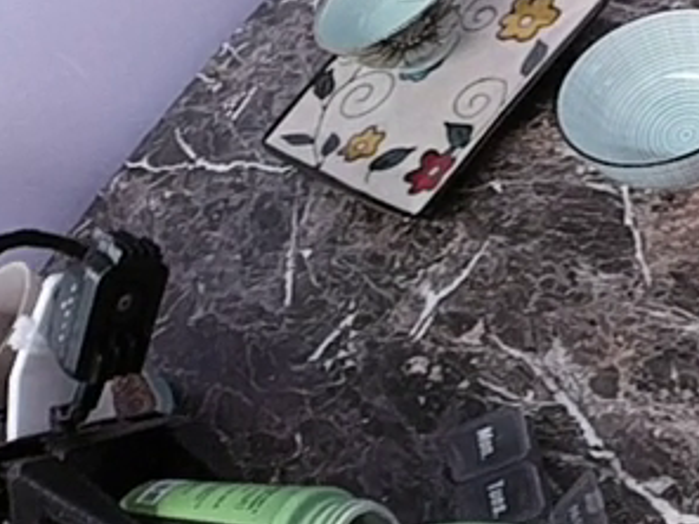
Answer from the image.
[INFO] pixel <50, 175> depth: 81.2 centimetres
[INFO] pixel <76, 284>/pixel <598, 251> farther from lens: Pixel <598, 251>
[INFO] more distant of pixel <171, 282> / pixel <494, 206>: Pixel <171, 282>
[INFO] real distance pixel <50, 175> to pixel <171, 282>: 27.3 centimetres
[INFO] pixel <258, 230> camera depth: 59.7 centimetres
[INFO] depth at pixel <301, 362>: 49.1 centimetres
